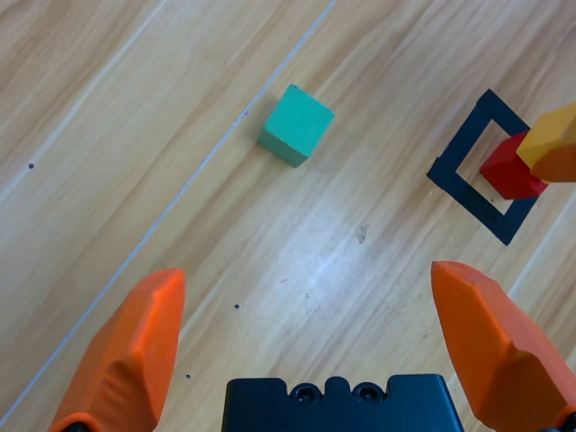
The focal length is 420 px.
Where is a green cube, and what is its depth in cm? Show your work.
Position in the image: (292, 132)
Endpoints: (277, 155), (313, 99)
Apparent size = sqrt((313 - 277)^2 + (155 - 99)^2) = 67 px
Real size: about 5.0 cm
Depth = focal length * real size / apparent size = 420 * 5.0 / 67 = 31.3 cm
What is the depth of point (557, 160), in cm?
30.0
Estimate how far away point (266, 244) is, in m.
0.34
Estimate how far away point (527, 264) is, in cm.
38.7
